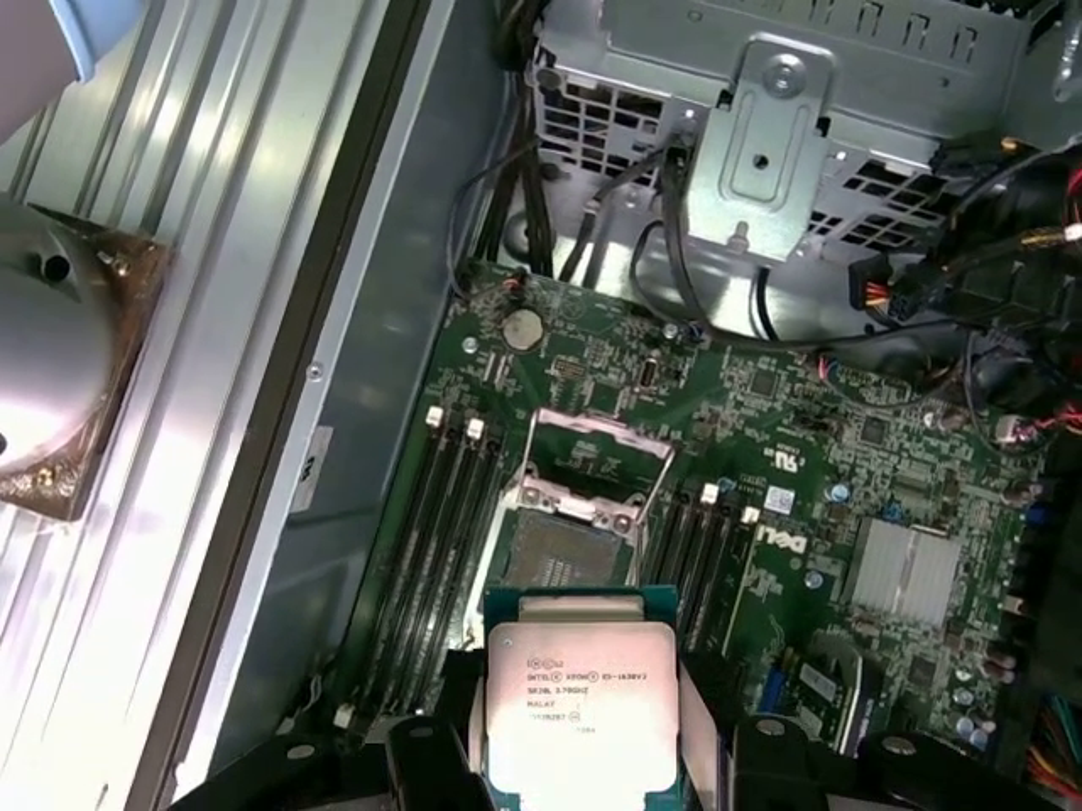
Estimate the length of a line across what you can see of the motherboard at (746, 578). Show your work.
Actual size ≈ 30.4 cm
Endpoints: (395, 479), (997, 649)
Apparent size = sqrt((997 - 395)^2 + (649 - 479)^2) = 626 px
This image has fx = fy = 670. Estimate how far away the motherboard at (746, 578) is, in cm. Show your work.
Depth = focal length * actual size / apparent size = 670 * 30.4 / 626 = 32.5 cm
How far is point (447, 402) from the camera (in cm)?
33.7
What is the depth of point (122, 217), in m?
0.375
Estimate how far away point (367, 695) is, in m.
0.323
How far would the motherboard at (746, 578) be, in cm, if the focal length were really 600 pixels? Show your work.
Depth = focal length * actual size / apparent size = 600 * 30.4 / 626 = 29.1 cm
